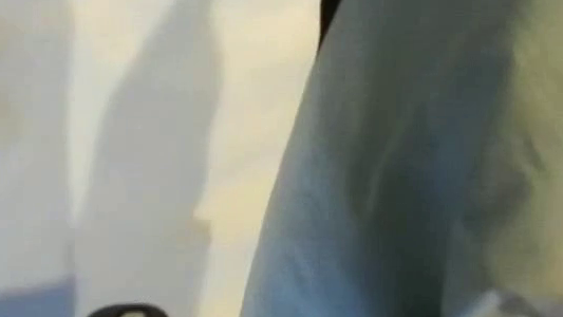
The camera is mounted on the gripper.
<question>Estimate the camera's range to the surface at x=470, y=157. [centimeters] Round it. Number only.</question>
<answer>12</answer>
<question>Any idea how far the surface at x=470, y=157 is from the napkin seen at x=511, y=90? [centimeters] Round it. Number only.</question>
<answer>1</answer>
<question>closer to camera: the napkin seen at x=511, y=90 or the surface at x=186, y=116?</question>
<answer>napkin seen at x=511, y=90</answer>
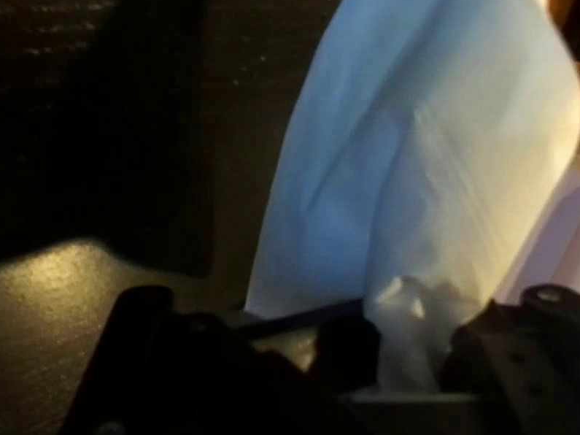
<question>Estimate the camera's range to the surface at x=252, y=179. [centimeters] Round it. Number only.</question>
<answer>22</answer>
<question>Any idea how far the napkin seen at x=430, y=153 is from the surface at x=252, y=179? [centimeters] Round it. Number only.</question>
<answer>12</answer>
<question>closer to camera: the surface at x=404, y=410 or the napkin seen at x=430, y=153?</question>
<answer>surface at x=404, y=410</answer>
